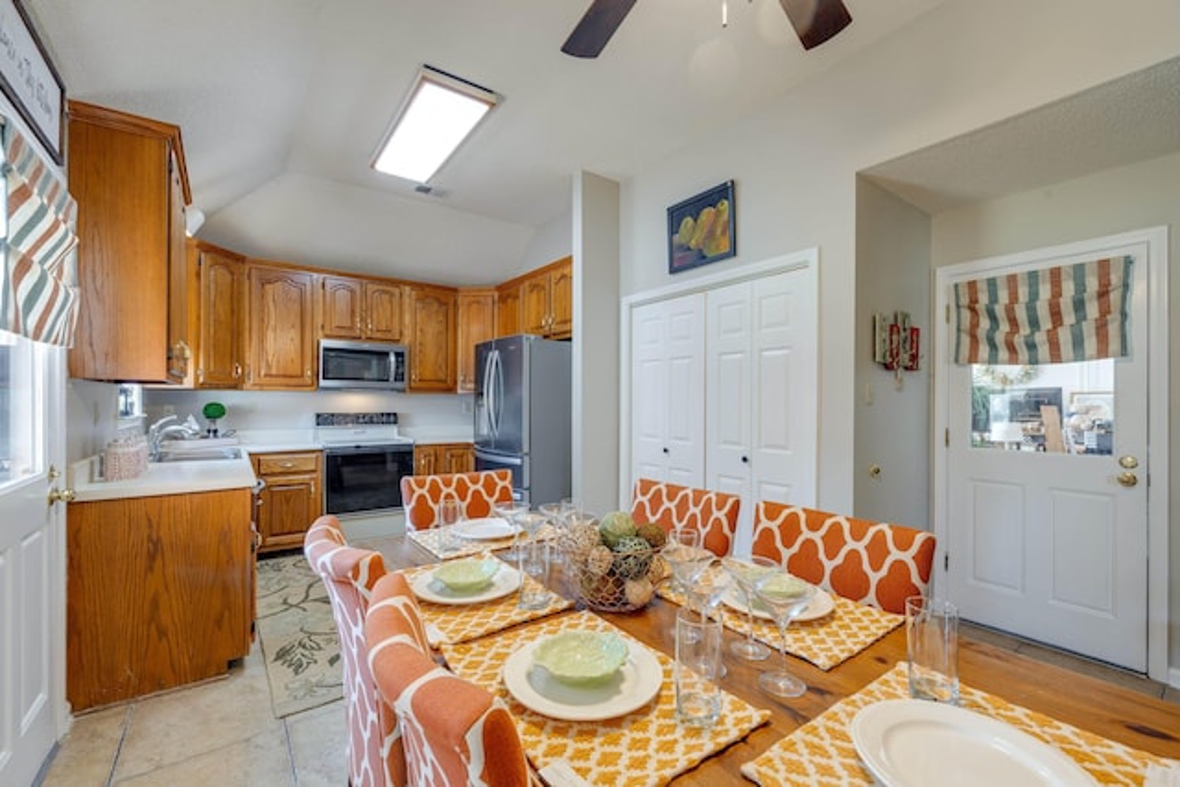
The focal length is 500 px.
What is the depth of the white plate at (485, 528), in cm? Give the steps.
Edges: (455, 533), (514, 528)
True size ~ 22.0 cm
Size in pixels = sqrt((514 - 455)**2 + (533 - 528)**2) = 59 px
Depth = focal length * true size / size in pixels = 500 * 22.0 / 59 = 186.4 cm
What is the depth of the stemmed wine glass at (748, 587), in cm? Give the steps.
Edges: (750, 557), (750, 660)
True size ~ 22.3 cm
Size in pixels = 660 - 557 = 103 px
Depth = focal length * true size / size in pixels = 500 * 22.3 / 103 = 108.3 cm
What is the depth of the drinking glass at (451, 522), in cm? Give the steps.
Edges: (449, 491), (451, 553)
True size ~ 20.6 cm
Size in pixels = sqrt((451 - 449)**2 + (553 - 491)**2) = 62 px
Depth = focal length * true size / size in pixels = 500 * 20.6 / 62 = 166.1 cm
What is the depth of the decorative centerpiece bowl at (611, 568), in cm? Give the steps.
Edges: (556, 538), (666, 538)
True size ~ 26.6 cm
Size in pixels = 666 - 556 = 110 px
Depth = focal length * true size / size in pixels = 500 * 26.6 / 110 = 120.9 cm
